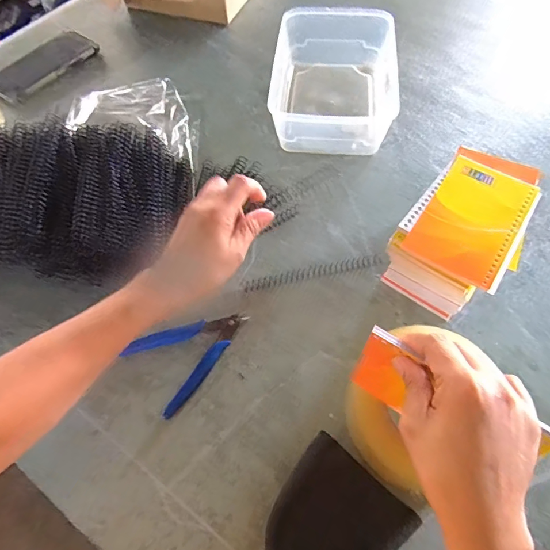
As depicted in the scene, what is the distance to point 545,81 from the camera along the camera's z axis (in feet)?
2.061

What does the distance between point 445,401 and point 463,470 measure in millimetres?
35

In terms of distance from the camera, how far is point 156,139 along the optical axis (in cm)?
50.3

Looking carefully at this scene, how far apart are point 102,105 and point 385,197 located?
0.424m

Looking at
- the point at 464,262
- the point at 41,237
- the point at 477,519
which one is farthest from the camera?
the point at 41,237

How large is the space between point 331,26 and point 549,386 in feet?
1.836

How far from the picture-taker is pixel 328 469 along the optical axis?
1.103 feet

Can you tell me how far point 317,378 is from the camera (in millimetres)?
401

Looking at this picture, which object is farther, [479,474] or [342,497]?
[342,497]

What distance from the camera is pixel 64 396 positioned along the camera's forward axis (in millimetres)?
317

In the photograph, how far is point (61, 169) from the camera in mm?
431

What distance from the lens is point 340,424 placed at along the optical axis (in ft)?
1.241

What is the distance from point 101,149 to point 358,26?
417mm

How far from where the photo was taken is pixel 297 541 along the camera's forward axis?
31.7cm

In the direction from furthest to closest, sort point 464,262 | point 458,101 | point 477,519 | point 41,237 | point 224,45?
point 224,45 → point 458,101 → point 41,237 → point 464,262 → point 477,519

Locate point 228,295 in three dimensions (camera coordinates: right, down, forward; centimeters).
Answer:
(-5.0, 2.3, 44.8)

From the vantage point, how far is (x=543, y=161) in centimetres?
53.5

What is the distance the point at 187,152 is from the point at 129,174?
0.131m

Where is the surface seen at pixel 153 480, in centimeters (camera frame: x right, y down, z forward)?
(-10.8, 18.3, 36.9)

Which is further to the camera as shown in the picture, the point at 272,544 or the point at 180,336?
the point at 180,336

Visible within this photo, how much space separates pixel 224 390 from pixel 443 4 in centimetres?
81.5

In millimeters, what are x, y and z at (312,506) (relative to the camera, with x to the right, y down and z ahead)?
(30, 185, 327)

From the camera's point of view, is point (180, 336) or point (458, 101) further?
point (458, 101)
